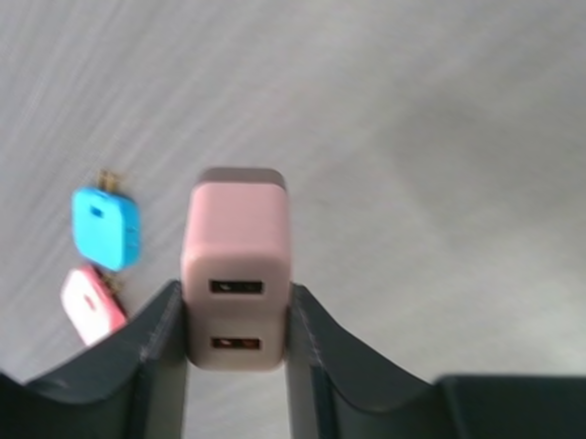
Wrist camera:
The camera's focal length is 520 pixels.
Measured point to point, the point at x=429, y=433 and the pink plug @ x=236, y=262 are 8.2 cm apart.
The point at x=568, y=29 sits 20.5 cm from the camera.
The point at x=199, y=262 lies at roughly 11.6 cm from the camera.
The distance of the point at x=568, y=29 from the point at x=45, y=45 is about 37.3 cm.
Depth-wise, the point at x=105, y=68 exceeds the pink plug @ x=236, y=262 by 25.0 cm.
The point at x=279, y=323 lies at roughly 12.6 cm from the camera.
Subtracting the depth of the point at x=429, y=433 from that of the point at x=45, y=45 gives 36.7 cm.
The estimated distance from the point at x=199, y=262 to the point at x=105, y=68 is 30.1 cm.
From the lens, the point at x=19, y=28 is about 42.3 cm away.
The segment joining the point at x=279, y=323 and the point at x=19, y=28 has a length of 42.2 cm.
